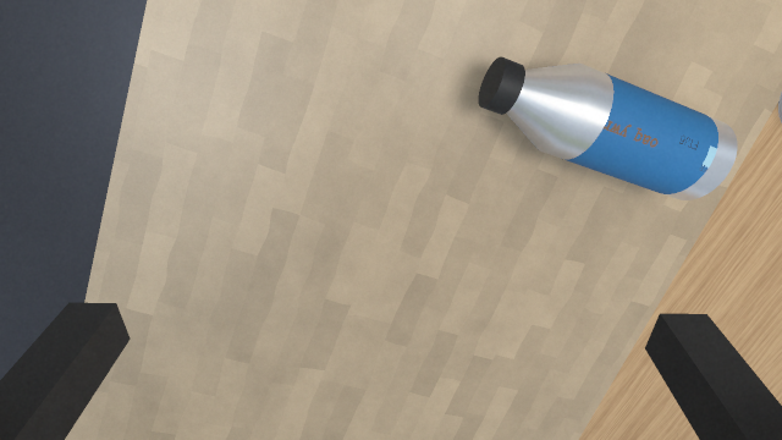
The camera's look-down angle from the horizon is 69 deg.
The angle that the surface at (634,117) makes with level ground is 17 deg.
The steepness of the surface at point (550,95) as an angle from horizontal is 27 deg.
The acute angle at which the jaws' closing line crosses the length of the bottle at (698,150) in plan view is 18 deg.
